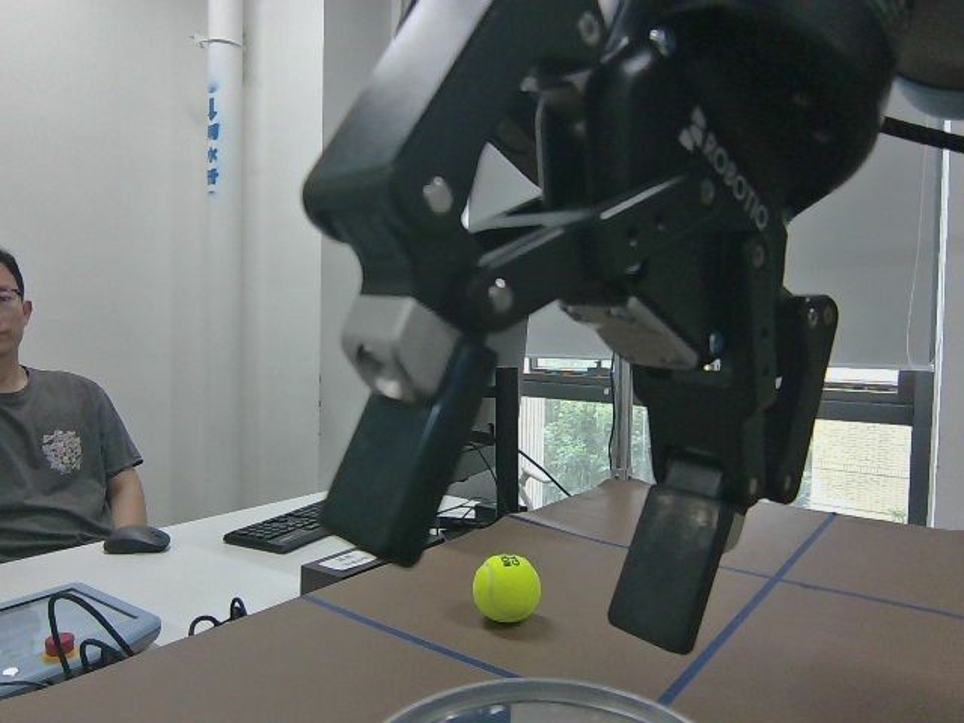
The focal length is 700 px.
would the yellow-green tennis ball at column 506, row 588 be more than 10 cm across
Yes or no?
No.
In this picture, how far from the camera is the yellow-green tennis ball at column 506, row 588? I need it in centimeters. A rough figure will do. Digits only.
69
